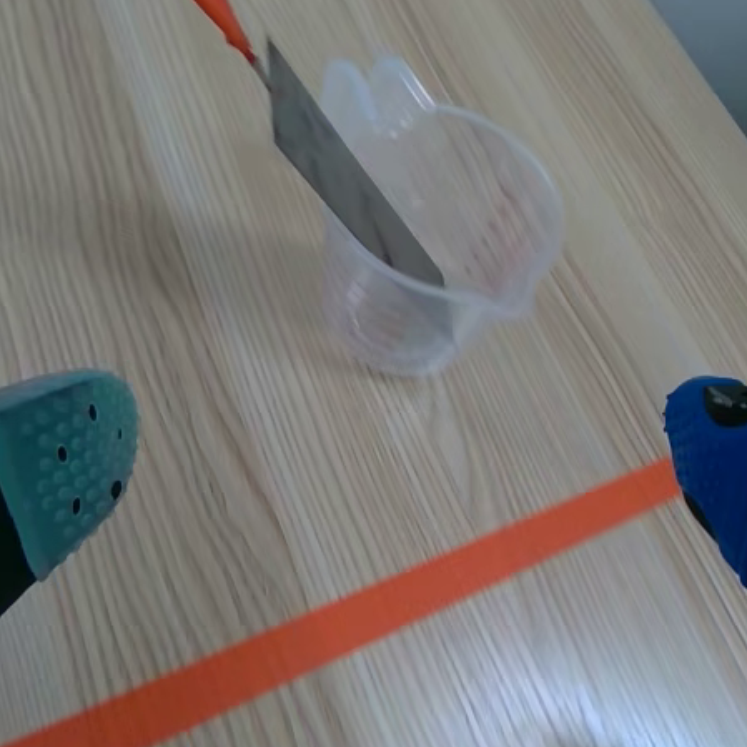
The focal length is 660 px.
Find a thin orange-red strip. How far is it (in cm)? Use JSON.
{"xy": [80, 744], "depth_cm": 20.7}
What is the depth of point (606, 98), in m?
0.437
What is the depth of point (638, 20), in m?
0.490
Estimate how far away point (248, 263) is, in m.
0.299
